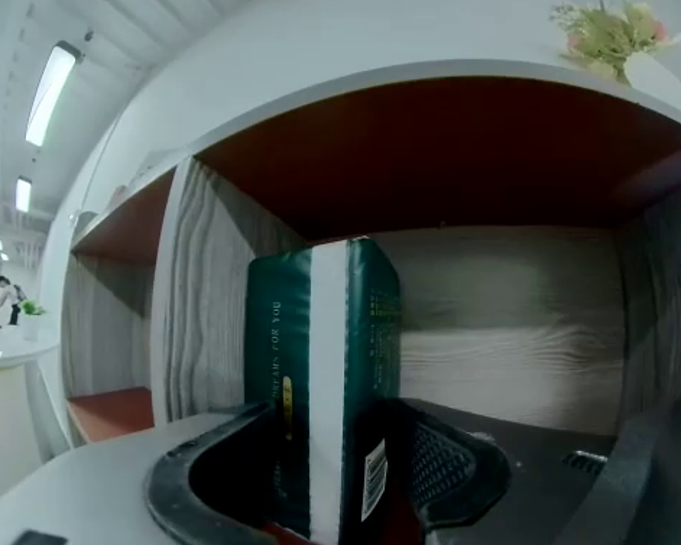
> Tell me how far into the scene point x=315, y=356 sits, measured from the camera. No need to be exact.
88mm
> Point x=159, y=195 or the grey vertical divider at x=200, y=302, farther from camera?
Point x=159, y=195
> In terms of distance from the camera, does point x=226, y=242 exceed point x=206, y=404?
Yes
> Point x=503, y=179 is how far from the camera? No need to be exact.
111mm
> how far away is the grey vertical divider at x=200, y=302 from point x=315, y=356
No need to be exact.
60mm
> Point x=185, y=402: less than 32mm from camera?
No
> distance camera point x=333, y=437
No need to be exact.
76mm
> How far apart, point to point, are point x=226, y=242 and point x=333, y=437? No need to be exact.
109mm
